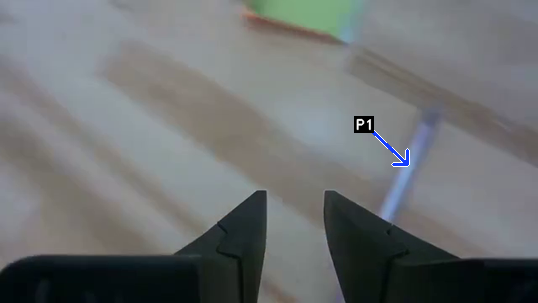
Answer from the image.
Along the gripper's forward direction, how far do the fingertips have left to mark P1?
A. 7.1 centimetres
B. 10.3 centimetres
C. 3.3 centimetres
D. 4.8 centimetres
D. 4.8 centimetres
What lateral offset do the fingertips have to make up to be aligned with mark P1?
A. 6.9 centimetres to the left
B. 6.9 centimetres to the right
B. 6.9 centimetres to the right
